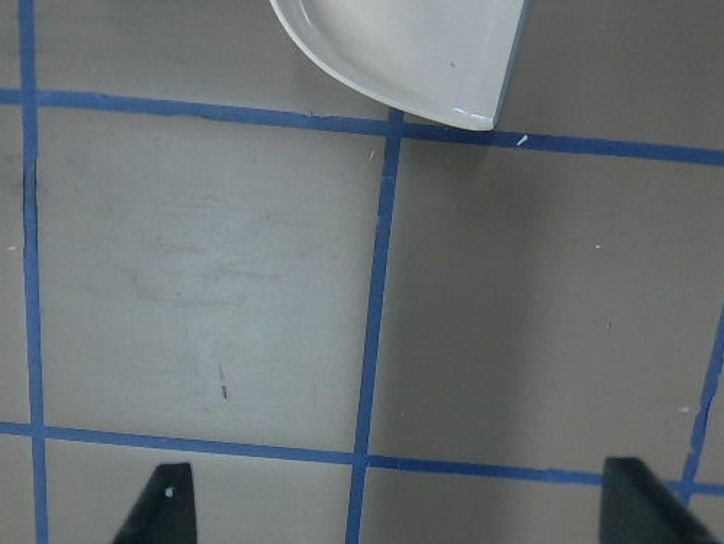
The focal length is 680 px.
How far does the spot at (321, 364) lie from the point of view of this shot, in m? 0.475 m
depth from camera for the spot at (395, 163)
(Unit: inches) 17.6 in
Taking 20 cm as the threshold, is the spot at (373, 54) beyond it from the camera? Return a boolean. True
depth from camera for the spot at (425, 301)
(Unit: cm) 46.5 cm
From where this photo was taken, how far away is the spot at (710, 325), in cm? 46.6 cm
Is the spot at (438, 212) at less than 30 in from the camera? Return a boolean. True
